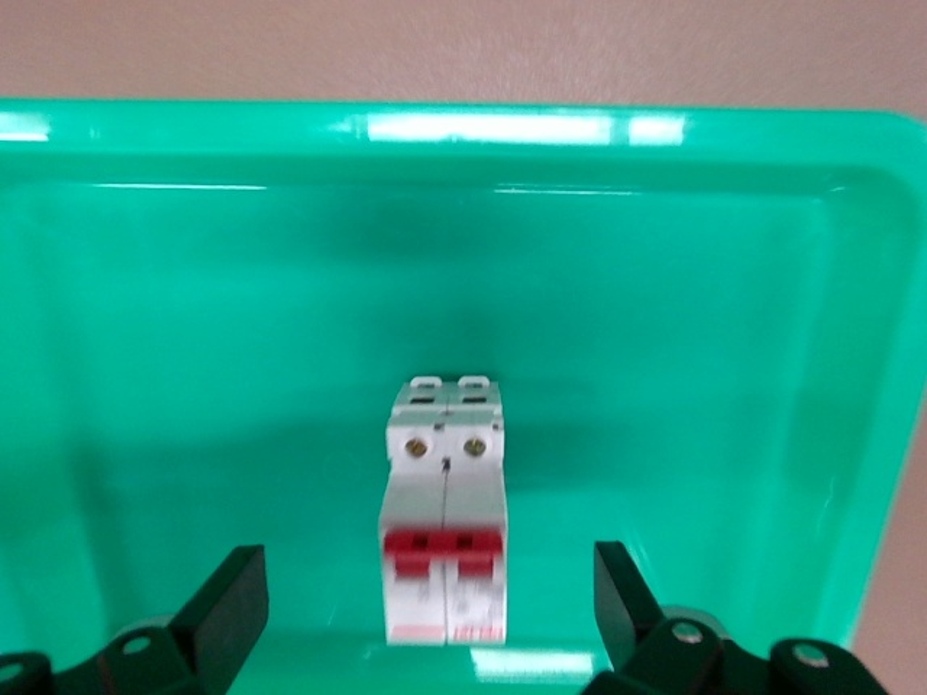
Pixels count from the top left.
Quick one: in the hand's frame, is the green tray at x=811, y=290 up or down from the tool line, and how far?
up: 76 mm
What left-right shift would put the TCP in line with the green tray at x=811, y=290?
right: 132 mm
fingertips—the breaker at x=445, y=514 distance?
17 mm
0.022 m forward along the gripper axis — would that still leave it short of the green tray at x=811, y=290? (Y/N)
Y
